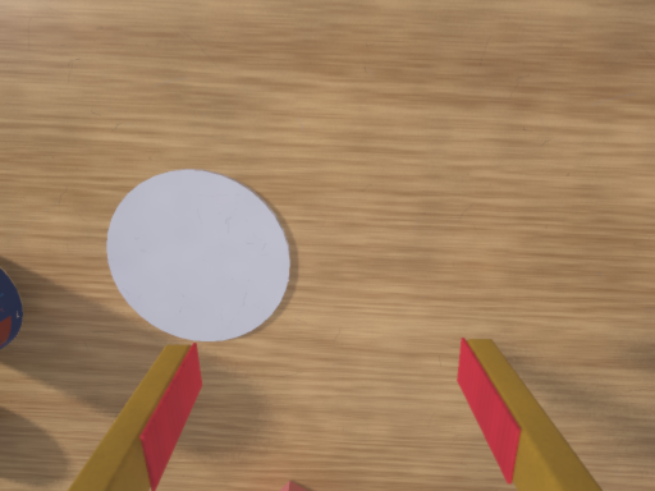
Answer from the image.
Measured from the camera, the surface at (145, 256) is 20.8cm away.
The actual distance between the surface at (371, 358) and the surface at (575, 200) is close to 13.5cm.
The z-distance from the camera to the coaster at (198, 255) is 20.8cm.
